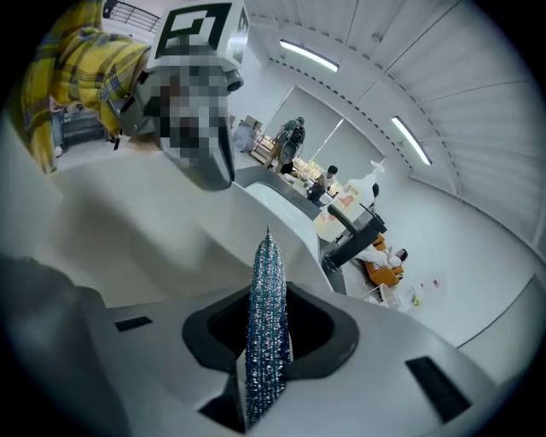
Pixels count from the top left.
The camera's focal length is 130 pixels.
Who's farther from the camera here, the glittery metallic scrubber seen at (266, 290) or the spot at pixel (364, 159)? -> the spot at pixel (364, 159)
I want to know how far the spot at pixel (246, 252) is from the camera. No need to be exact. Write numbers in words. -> seventeen centimetres
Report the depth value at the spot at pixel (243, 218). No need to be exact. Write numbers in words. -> seventeen centimetres
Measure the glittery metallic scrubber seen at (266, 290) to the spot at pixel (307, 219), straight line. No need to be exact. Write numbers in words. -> forty-eight centimetres
